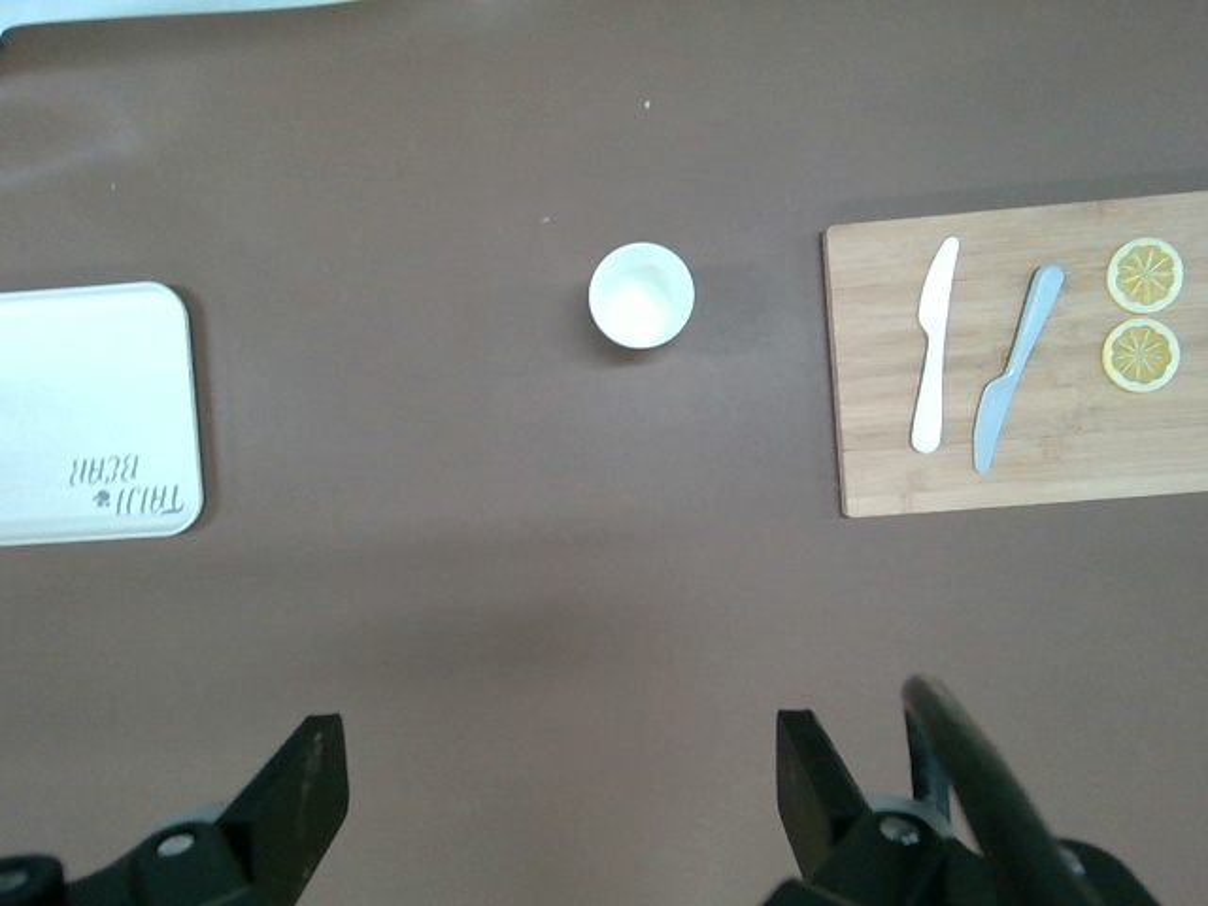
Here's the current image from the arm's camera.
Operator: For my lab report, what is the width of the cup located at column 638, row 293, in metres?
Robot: 0.076m.
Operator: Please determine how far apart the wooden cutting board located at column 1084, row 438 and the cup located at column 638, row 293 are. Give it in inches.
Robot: 14.9in.
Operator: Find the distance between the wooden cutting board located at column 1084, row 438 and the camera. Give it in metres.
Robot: 0.584m.
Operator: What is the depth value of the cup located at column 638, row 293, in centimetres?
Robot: 55.1cm.
